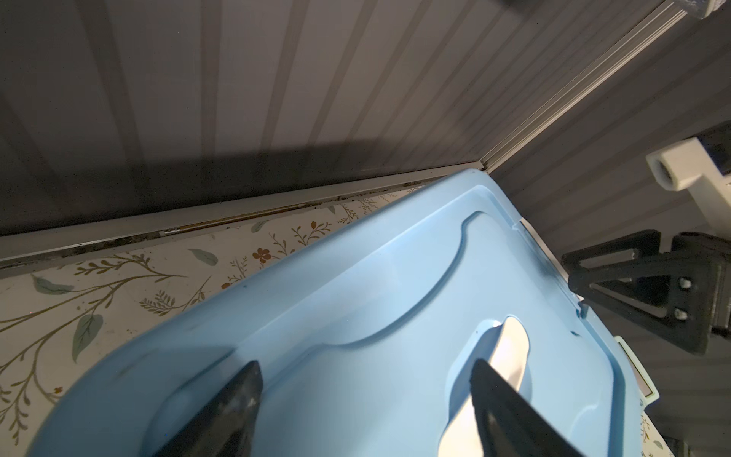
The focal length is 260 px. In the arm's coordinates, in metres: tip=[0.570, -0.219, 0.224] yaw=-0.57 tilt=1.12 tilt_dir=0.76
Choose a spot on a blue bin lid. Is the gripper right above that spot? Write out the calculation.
Blue bin lid: at (361, 322)
Spot straight below the gripper: (339, 383)
Offset right in the picture ≈ 0.012 m
Offset up in the picture ≈ 0.026 m
Picture right, in the arm's axes = (cos(yaw), sin(yaw)) = (cos(-0.57), sin(-0.57)) = (0.842, -0.540)
Picture up, in the arm's axes = (-sin(yaw), cos(yaw)) = (0.540, 0.842)
Move = offset right * picture right + offset up * picture up = 0.012 * (0.842, -0.540) + 0.026 * (0.540, 0.842) = (0.024, 0.015) m
New position = tip + move = (0.570, -0.219) + (0.024, 0.015) = (0.594, -0.204) m
Distance to move = sqrt(0.024^2 + 0.015^2) = 0.028 m
Lined up (within 0.02 m)? 0.028 >= 0.02, so no
